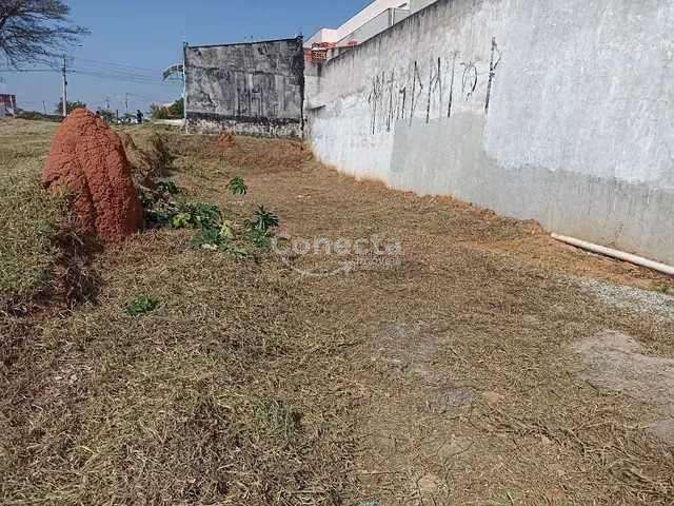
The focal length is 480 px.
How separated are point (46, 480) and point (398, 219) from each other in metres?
5.05

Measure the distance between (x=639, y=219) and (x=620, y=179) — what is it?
414 mm

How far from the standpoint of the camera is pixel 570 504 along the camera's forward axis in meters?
1.66

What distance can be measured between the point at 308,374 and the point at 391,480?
2.43 feet

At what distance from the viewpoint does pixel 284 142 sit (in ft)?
49.6

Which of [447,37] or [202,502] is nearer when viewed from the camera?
[202,502]

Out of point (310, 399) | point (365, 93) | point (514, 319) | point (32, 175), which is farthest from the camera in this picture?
point (365, 93)

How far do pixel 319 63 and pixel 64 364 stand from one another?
53.5 ft

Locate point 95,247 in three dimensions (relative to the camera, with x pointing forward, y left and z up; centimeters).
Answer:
(362, 183, 4)

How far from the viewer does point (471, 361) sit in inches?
103

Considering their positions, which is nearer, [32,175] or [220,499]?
[220,499]

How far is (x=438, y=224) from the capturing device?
588 centimetres

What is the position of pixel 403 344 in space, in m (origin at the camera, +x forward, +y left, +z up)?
(2.80, -0.39, -0.53)

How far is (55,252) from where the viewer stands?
10.1ft

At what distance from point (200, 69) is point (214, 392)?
16539mm

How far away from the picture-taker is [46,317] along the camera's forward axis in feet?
8.65

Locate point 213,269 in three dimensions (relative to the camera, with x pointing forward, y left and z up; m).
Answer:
(3.55, 0.92, -0.12)

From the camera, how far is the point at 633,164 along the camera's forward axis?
4227 mm

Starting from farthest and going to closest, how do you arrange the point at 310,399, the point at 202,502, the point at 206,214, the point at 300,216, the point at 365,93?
the point at 365,93
the point at 300,216
the point at 206,214
the point at 310,399
the point at 202,502

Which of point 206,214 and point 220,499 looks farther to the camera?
point 206,214

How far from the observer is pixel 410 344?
2.80 metres

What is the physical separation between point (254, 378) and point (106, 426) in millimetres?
657

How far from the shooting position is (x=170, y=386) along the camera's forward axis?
83.4 inches
